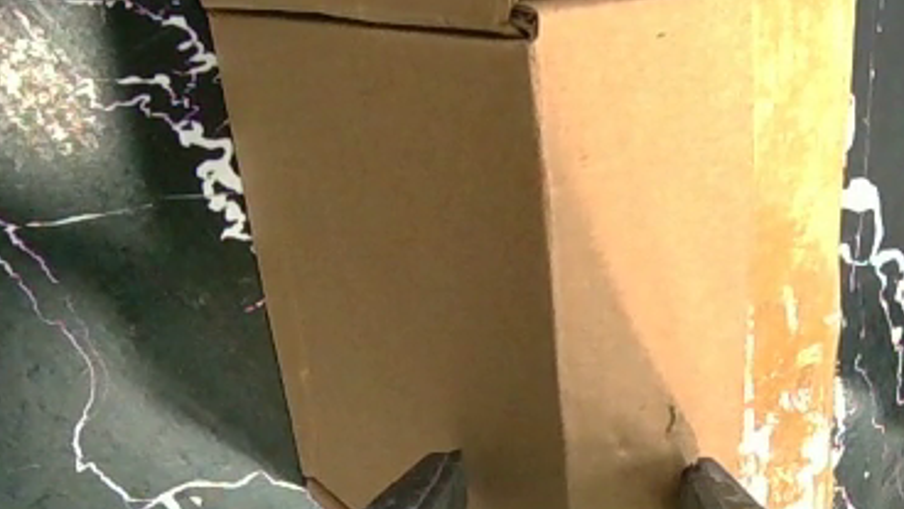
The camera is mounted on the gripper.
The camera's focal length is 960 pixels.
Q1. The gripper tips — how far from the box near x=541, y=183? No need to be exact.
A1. 53 mm.

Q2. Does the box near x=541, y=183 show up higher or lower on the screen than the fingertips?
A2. Higher.

